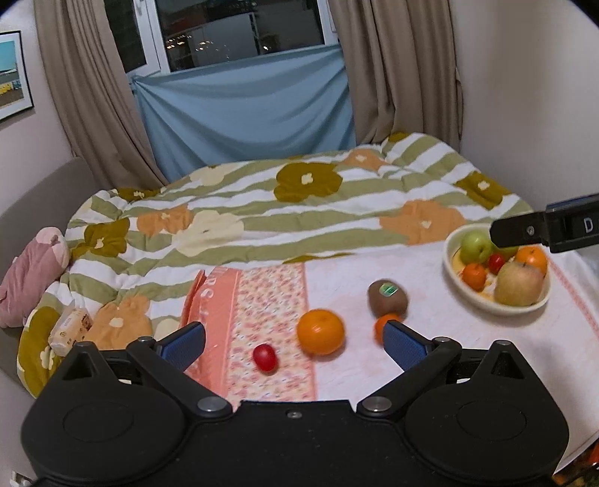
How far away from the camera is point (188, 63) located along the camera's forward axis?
1.159 m

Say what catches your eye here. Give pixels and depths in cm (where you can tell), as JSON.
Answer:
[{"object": "cream fruit bowl", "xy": [455, 279], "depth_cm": 33.9}, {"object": "pale towel", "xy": [368, 373], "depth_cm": 29.9}, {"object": "red tomato", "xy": [265, 358], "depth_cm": 31.5}, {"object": "kiwi", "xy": [388, 298], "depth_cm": 33.5}, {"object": "pink plush", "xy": [30, 277]}, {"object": "small mandarin", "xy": [381, 323]}]

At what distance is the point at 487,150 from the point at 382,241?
3.170 ft

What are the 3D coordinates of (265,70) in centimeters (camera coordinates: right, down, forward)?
(-15.7, -100.3, 122.4)

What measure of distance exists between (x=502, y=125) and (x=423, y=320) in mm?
1219

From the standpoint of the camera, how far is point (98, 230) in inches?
36.61

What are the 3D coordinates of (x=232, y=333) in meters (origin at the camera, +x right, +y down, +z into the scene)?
(-0.088, 0.102, 0.376)

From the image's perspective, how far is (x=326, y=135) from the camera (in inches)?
58.38

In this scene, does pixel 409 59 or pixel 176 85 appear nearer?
pixel 409 59

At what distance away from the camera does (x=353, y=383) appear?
29.3cm

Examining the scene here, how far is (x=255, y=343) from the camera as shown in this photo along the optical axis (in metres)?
0.357

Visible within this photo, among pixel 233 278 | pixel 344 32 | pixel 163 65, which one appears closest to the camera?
pixel 233 278

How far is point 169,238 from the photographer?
92.8 cm

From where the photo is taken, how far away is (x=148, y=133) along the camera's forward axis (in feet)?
4.376

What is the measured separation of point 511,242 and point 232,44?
1.584 meters

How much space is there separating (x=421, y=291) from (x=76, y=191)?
1531 millimetres

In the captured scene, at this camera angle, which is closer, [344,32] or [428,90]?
[344,32]

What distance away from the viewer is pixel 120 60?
935mm
